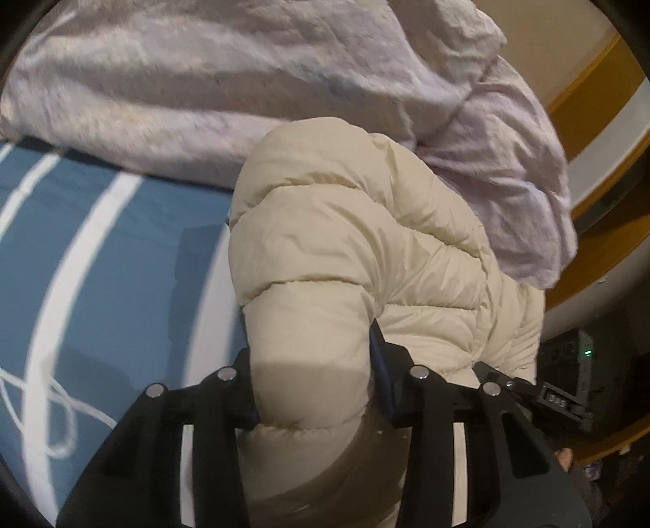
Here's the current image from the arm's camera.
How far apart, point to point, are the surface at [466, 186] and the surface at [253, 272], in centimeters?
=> Close to 29.0 cm.
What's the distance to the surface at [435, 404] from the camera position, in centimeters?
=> Depth: 6.6 cm.
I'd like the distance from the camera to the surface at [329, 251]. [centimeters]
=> Looks like 10.5 cm.
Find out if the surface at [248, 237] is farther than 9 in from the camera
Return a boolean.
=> False
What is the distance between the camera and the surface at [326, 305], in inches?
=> Maybe 3.8 in.
